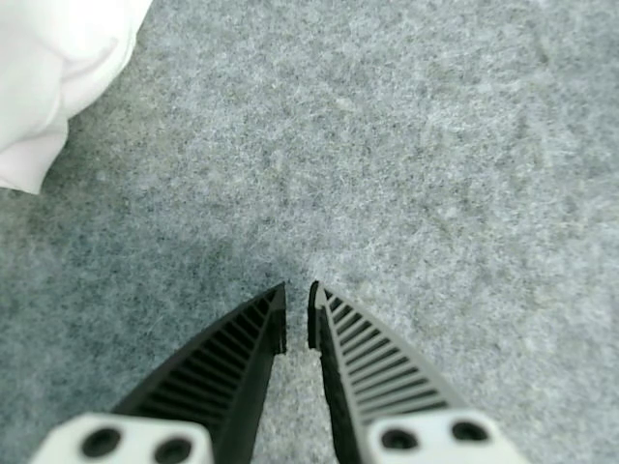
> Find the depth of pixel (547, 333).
143 mm
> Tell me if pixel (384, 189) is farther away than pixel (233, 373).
yes
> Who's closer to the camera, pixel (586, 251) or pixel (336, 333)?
pixel (336, 333)
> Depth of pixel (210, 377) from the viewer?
94 mm
